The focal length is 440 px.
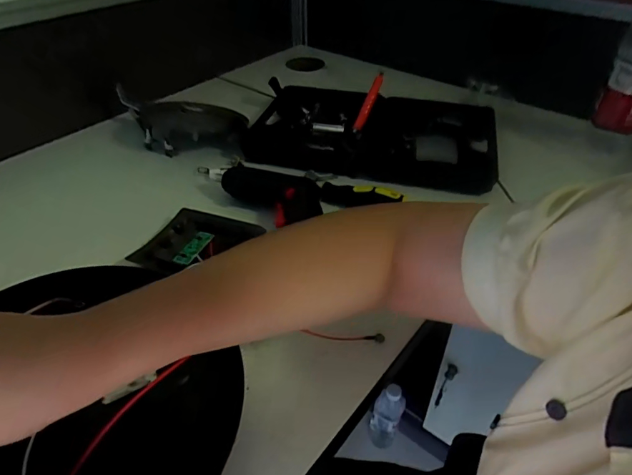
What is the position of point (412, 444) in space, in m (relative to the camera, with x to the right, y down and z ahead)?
(0.215, 0.462, 0.992)

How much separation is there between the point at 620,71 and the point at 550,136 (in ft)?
0.375

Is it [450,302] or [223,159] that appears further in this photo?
[223,159]

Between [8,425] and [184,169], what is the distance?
43.6 cm

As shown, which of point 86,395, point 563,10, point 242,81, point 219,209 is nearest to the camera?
point 86,395

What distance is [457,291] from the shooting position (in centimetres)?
30.3

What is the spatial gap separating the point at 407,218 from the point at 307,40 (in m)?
0.832

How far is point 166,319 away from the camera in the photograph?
23.0cm

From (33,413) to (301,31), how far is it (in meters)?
0.954

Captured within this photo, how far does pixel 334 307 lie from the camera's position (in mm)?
303

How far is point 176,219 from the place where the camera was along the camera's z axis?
0.495 metres

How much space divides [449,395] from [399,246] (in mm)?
609

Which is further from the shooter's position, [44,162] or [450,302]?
[44,162]

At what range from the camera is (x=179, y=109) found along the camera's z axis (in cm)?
61.8

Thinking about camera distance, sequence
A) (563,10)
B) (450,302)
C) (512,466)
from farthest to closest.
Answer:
(563,10), (450,302), (512,466)

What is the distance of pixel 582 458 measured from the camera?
0.723 ft

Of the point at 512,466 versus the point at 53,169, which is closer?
the point at 512,466

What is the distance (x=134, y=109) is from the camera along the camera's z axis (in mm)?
667

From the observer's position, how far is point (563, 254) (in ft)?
0.823

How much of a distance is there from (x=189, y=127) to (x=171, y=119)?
3.6 cm

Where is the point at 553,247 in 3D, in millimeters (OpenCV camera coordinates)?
(136, 6, 255)

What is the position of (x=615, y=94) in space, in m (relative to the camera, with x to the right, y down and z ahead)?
(0.392, -0.186, 0.580)

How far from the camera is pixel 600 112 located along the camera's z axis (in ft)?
1.996
